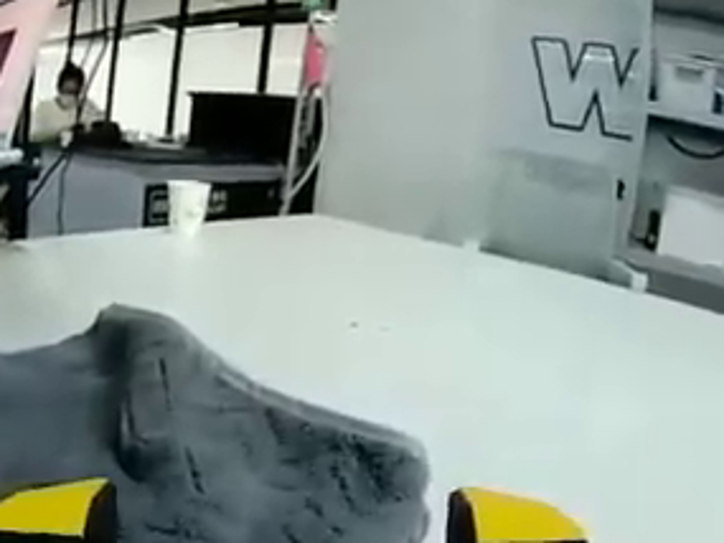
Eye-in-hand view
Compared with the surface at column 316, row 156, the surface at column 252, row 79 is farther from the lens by 0.81 meters.
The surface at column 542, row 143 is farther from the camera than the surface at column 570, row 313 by 1.89 meters.
